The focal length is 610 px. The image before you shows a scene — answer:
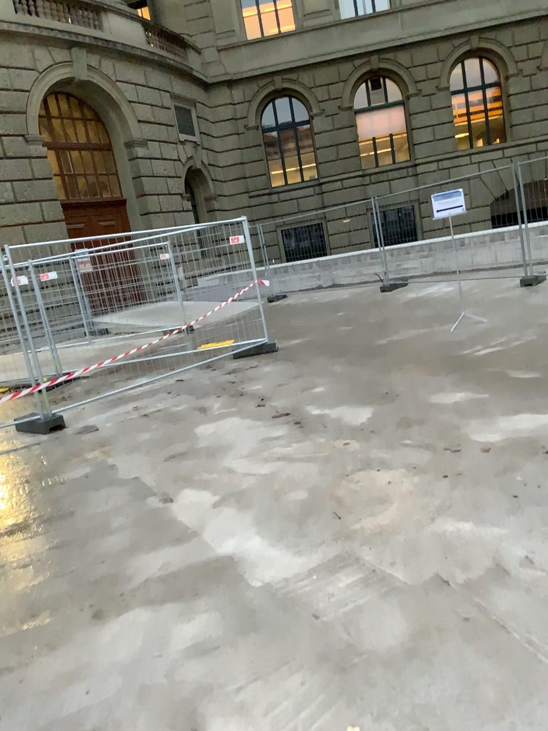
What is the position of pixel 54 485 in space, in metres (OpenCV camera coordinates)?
(-1.64, 0.96, 4.53)

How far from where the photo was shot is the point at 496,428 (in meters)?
4.07

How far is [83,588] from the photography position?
295 cm

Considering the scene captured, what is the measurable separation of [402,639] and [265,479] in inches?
73.4

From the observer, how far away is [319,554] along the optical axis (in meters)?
2.88

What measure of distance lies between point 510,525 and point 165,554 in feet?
5.61

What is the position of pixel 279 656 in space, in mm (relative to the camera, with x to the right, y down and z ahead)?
(25, 1080, 2186)

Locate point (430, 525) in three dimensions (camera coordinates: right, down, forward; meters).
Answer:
(0.77, 0.82, 2.96)

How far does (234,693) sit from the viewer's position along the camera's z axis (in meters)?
2.04

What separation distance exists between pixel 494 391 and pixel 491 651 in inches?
126

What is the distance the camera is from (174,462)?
4.58 meters

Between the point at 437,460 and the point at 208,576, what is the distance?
5.45 ft

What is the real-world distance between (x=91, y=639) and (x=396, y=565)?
4.36ft

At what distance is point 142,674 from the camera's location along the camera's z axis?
2.22 m

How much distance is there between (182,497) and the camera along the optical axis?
3883mm

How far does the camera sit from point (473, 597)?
2.33 meters

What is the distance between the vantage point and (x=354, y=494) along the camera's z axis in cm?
349
